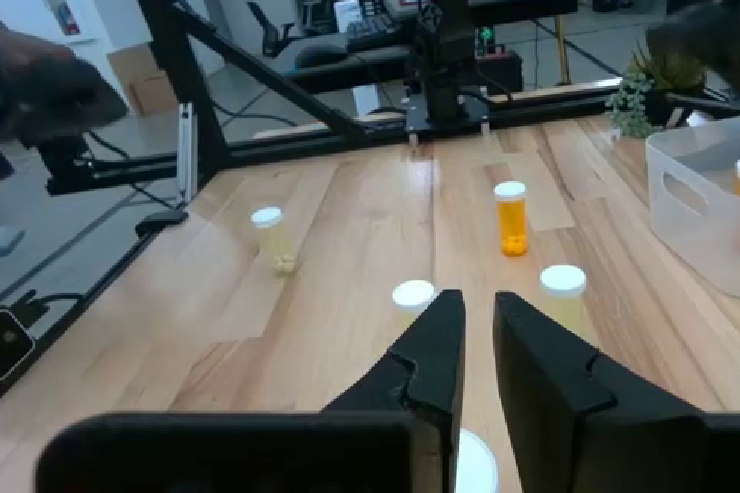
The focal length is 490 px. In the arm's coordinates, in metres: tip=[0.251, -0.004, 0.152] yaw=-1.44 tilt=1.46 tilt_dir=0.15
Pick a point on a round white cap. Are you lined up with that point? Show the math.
Round white cap: pixel (475, 455)
Spot straight below the gripper: below the image
Error right in the image ≈ -0.011 m
Error up in the image ≈ 0.040 m
Image right, in the arm's axes = (cos(yaw), sin(yaw)) = (cos(-1.44), sin(-1.44)) = (0.130, -0.991)
Image up, in the arm's axes = (-sin(yaw), cos(yaw)) = (0.991, 0.130)
Move = error right × image right + error up × image up = -0.011 × (0.130, -0.991) + 0.040 × (0.991, 0.130) = (0.038, 0.016) m
Target = tip + move = (0.251, -0.004) + (0.038, 0.016) = (0.289, 0.012) m
Distance to move = √(0.038² + 0.016²) = 0.041 m
Lined up (within 0.02 m)? 0.041 ≥ 0.02, so no
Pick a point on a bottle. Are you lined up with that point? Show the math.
Bottle: pixel (267, 217)
Spot straight below the gripper: below the image
Error right in the image ≈ -0.180 m
Error up in the image ≈ 0.298 m
Image right, in the arm's axes = (cos(yaw), sin(yaw)) = (cos(-1.44), sin(-1.44)) = (0.130, -0.991)
Image up, in the arm's axes = (-sin(yaw), cos(yaw)) = (0.991, 0.130)
Move = error right × image right + error up × image up = -0.180 × (0.130, -0.991) + 0.298 × (0.991, 0.130) = (0.272, 0.217) m
Target = tip + move = (0.251, -0.004) + (0.272, 0.217) = (0.523, 0.213) m
Distance to move = √(0.272² + 0.217²) = 0.348 m
Lined up (within 0.02 m)? 0.348 ≥ 0.02, so no
